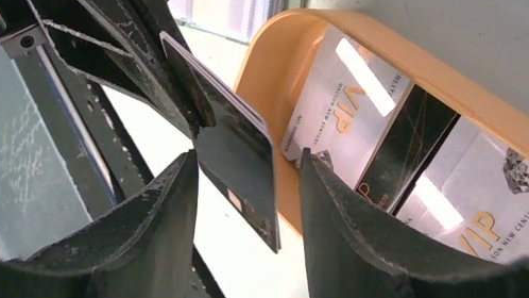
In which direction and by how much should the end effector translate sideways to align with the yellow tray located at [287, 39]? Answer in cm. Reply in plain English.

Relative to the jaws, the side-to-side position of the yellow tray located at [287, 39] is 2.0 centimetres right.

How far is the yellow tray located at [287, 39] from me, looking through this camera? Answer in cm. Reply in plain English.

From where the picture was taken, the yellow tray located at [287, 39] is about 24.0 centimetres away.

